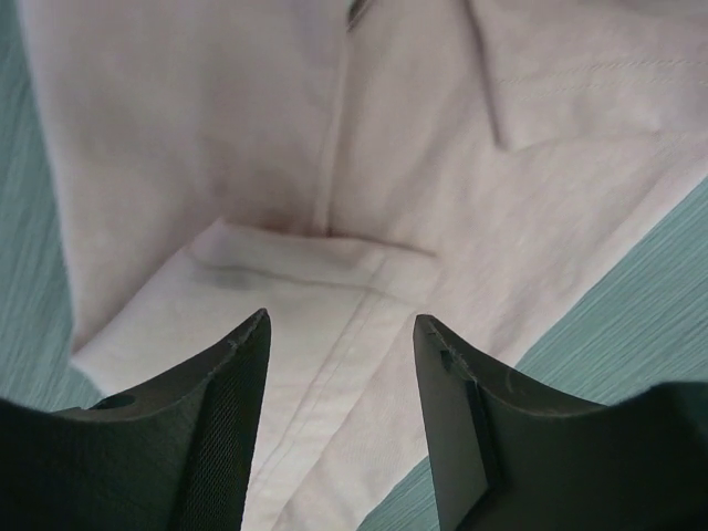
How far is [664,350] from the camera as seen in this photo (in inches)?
8.22

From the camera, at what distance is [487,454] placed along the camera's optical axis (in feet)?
0.243

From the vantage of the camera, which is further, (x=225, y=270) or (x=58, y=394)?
(x=58, y=394)

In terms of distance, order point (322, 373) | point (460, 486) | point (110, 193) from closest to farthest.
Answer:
point (460, 486) < point (110, 193) < point (322, 373)

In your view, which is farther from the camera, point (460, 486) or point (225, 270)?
point (225, 270)

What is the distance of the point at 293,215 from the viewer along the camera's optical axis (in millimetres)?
176

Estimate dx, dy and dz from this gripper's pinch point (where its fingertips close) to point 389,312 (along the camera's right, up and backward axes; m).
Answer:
(0.019, -0.002, -0.051)

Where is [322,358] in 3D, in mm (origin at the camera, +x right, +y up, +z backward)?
(-16, -45, -215)

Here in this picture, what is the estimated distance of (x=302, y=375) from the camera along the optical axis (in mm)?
220

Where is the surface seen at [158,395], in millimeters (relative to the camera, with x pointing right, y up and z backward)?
(-36, -23, -79)

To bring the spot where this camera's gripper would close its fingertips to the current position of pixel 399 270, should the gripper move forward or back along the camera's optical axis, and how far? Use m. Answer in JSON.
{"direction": "forward", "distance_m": 0.039}

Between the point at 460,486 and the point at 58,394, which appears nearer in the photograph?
the point at 460,486

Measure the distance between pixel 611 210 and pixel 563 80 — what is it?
57 mm

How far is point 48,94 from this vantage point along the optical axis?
6.07 inches

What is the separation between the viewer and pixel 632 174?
0.166 meters

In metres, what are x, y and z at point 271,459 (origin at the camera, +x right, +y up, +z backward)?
(-0.049, -0.113, -0.255)

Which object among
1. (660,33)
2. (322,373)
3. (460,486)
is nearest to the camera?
(460,486)

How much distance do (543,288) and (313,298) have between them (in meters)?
0.103

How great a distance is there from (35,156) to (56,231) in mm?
32

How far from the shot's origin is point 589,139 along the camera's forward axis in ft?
0.523

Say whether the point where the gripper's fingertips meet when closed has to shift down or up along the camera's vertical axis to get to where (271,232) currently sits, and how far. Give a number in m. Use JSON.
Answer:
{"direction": "up", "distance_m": 0.033}

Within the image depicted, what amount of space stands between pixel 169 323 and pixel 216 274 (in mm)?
38

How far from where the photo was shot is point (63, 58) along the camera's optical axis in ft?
0.486

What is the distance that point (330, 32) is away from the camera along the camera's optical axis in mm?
143

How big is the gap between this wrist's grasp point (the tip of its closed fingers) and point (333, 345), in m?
0.064

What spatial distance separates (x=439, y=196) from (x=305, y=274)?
66 mm

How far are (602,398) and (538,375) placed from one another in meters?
0.041
